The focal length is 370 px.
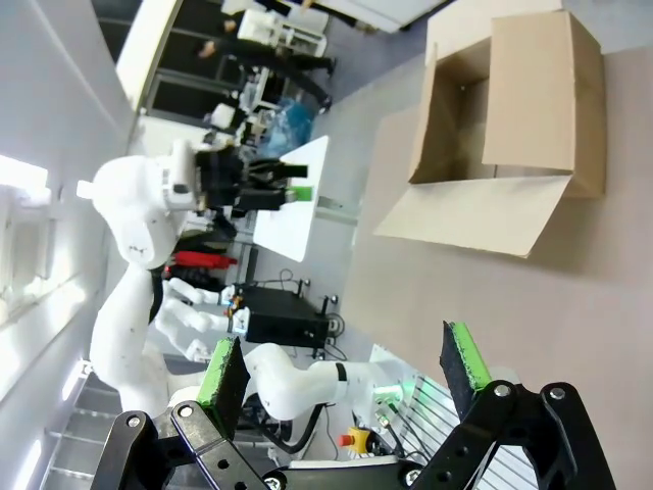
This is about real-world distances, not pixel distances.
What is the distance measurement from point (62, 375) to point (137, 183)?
4.354 meters

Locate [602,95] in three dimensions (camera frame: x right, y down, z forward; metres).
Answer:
(0.394, -0.227, 0.392)

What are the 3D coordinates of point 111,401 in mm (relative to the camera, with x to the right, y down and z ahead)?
(-2573, 1760, 3712)

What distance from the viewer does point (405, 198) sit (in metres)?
0.656

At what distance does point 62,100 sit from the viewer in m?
2.431

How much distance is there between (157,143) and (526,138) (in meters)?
6.872

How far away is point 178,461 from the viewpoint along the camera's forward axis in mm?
95

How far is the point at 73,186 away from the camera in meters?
3.331

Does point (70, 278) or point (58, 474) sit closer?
point (58, 474)

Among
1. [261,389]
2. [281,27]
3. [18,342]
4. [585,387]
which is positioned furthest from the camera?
[281,27]

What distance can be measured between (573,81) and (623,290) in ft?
0.878

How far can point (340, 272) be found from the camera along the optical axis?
3.064 metres

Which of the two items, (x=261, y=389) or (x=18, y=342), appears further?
(x=18, y=342)

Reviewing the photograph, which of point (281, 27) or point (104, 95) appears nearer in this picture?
point (104, 95)

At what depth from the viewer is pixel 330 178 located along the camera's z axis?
3.774 m

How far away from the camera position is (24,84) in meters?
1.676

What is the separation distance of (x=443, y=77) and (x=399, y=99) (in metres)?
2.274

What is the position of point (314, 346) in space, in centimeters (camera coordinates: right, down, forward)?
(-9.0, 70.9, 282.3)

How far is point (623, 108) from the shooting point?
371 millimetres

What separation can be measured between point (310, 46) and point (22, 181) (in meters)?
4.567

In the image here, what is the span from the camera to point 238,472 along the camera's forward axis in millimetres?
80

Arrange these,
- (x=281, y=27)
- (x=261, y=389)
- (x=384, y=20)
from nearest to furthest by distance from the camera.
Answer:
(x=261, y=389) → (x=384, y=20) → (x=281, y=27)

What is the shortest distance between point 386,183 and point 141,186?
0.649m
